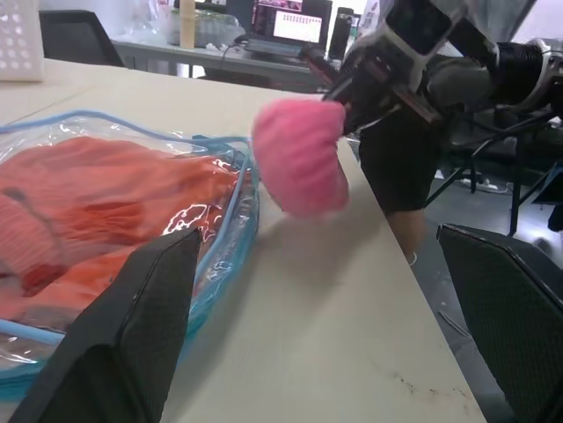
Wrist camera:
- the pouch at 113,220 observed depth: 19.8 cm.
- the surface at 277,146 distance to camera: 21.5 cm.
- the pouch at 113,220 ↔ the pom-pom at 301,153 distance: 11.7 cm.
- the pom-pom at 301,153 z-depth: 21.4 cm.
- true distance the surface at 270,268 to the surface at 111,298: 16.6 cm.
- the surface at 179,396 distance to camera: 14.5 cm.
